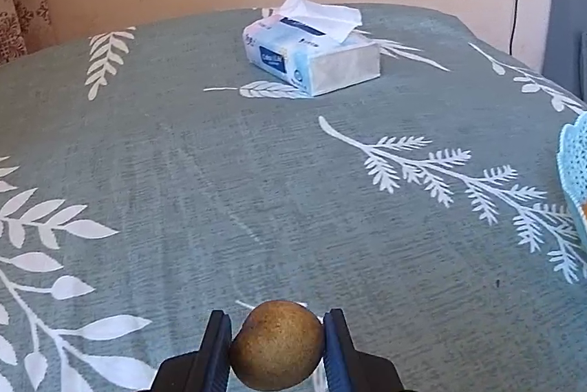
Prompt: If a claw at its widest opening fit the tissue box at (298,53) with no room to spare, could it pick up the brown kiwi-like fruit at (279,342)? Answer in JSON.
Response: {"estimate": "yes"}

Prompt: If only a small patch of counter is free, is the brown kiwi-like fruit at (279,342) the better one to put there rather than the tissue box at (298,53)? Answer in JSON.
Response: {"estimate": "yes"}

